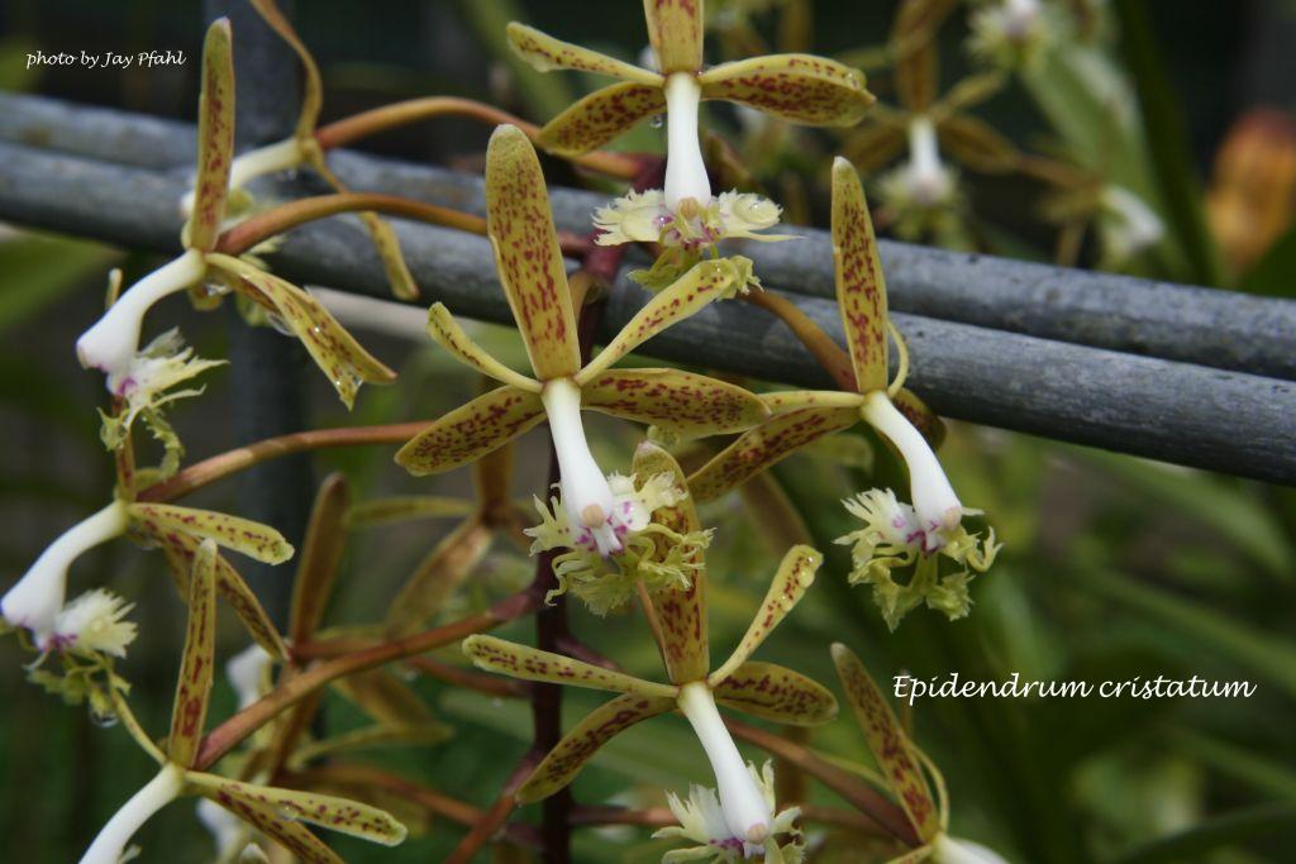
Q: Please estimate how far the frilled flower lip at x=687, y=220 lies from the reddish brown stem at x=362, y=205. Give it in centimeters. No need to be exact. Spell it out.
A: four centimetres
Q: Where along the depth axis is the frilled flower lip at x=687, y=220, counting from the camera? Give it in centimeters. No need to be exact. Spell it out.
A: twenty-one centimetres
Q: What depth would a depth sensor at the camera report for the reddish brown stem at x=362, y=205? Give it in centimeters. No need to be exact. Spell it out.
A: twenty-two centimetres
Q: From the camera, how far is pixel x=551, y=614? Give it in centimeters. No need to be exact. Spell it out.
A: twenty-two centimetres
Q: Please tell me the depth of the white flower tube at x=580, y=467 as seen from the camera. Give it in centimeters. No need to be exact. Spell it out.
A: twenty centimetres
Q: From the camera's point of view, is the narrow petal at x=530, y=254 more than 40 centimetres away?
A: no
Q: Give me the direct distance from the white flower tube at x=580, y=467 to the orchid flower at x=875, y=411. Give it in centimeters. No need to be exact. Spell it out.
A: three centimetres
